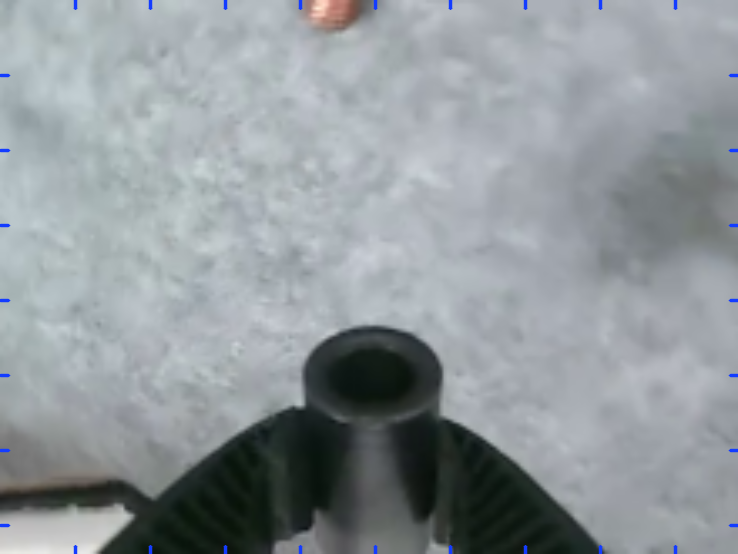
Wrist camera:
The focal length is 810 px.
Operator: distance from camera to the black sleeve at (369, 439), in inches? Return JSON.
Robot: {"answer_in": 4.3}
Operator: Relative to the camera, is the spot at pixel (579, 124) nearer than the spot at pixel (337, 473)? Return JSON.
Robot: {"answer": false}
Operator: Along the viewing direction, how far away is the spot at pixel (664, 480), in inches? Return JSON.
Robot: {"answer_in": 8.1}
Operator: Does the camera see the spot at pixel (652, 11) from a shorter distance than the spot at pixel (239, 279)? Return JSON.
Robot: {"answer": true}
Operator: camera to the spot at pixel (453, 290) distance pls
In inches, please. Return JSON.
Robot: {"answer_in": 7.2}
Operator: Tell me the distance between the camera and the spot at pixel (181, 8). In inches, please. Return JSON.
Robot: {"answer_in": 6.1}
